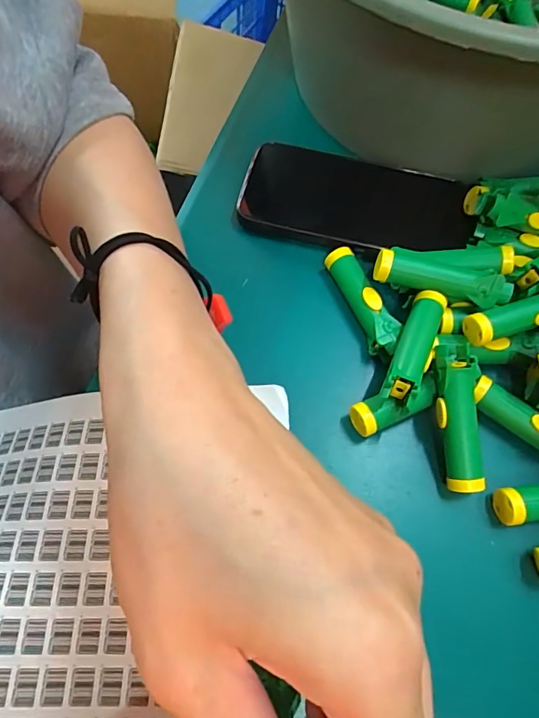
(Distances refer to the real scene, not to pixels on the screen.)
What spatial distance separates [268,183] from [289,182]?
0.017 m

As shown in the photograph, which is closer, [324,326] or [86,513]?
[86,513]

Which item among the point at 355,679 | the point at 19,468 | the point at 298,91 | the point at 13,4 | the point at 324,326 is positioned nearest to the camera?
the point at 355,679

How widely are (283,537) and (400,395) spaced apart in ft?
0.553

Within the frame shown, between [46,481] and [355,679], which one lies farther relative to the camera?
[46,481]

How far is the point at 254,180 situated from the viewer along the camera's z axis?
34.6 cm

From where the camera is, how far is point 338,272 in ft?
0.986

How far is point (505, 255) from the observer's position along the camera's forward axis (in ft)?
0.927

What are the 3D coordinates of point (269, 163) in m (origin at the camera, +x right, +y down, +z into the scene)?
(0.000, -0.149, 0.344)

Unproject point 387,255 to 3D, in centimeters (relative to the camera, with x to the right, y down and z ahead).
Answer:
(7.1, -6.3, 27.3)

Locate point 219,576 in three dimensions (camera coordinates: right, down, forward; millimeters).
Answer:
(-11, 47, 98)

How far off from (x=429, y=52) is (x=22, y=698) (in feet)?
1.209

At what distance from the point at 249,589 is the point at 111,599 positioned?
0.161 metres

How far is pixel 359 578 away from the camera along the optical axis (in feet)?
0.325

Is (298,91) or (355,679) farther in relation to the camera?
(298,91)

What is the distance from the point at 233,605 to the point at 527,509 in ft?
0.697

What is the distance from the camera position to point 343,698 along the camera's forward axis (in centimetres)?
9.3

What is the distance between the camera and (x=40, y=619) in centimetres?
21.8

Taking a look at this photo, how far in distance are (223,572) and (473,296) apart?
0.235 m

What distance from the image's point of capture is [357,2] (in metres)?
0.229

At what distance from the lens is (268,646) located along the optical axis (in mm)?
96

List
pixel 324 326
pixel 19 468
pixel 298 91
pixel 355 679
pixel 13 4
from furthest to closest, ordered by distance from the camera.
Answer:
pixel 298 91 → pixel 324 326 → pixel 19 468 → pixel 13 4 → pixel 355 679

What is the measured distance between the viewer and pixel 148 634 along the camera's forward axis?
0.101m
